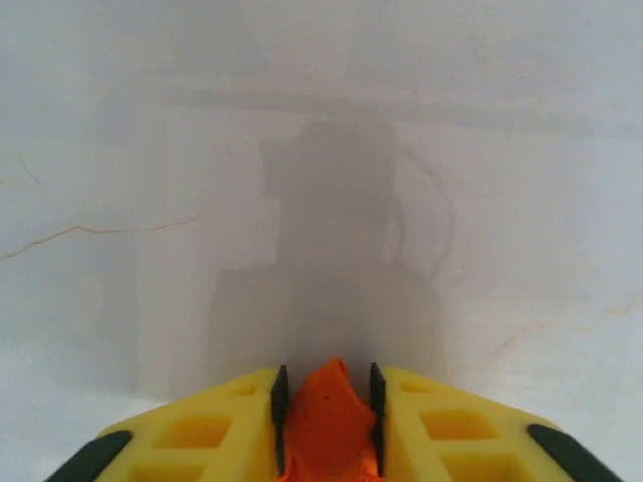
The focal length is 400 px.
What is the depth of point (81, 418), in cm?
9.7
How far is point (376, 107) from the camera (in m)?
0.084
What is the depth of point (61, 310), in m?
0.092
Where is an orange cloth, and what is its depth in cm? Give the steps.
Position in the image: (329, 422)
Edge pixels: (286, 420), (375, 420)
Span in the image = 375 - 286 = 89 px
Actual span ≈ 1.9 cm
Depth = focal length · actual span / span in the image = 400 · 1.9 / 89 = 8.5 cm
